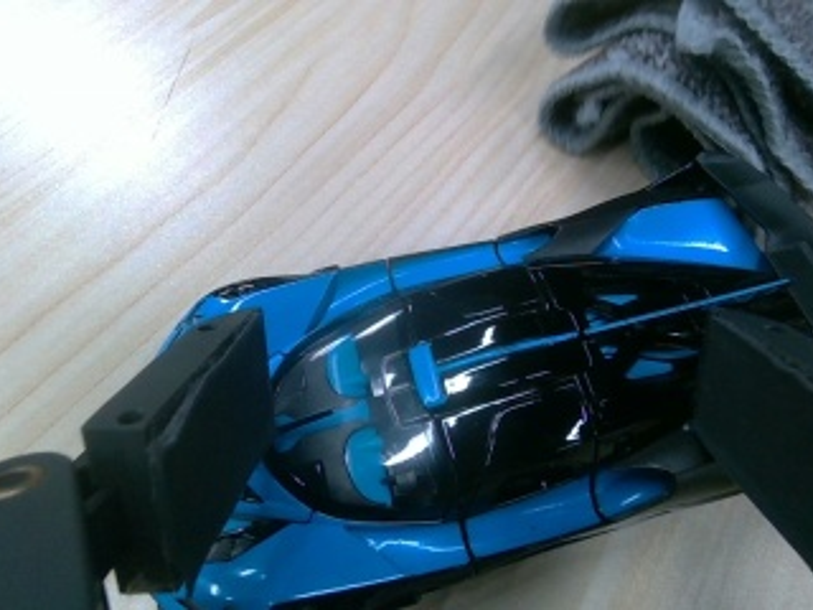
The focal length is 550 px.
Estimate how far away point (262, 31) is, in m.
0.19
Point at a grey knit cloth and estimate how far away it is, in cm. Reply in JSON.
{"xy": [796, 82], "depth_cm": 13.1}
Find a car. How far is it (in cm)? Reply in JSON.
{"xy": [483, 364], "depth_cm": 9.7}
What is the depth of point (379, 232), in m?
0.15
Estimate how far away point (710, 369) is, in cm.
8.5
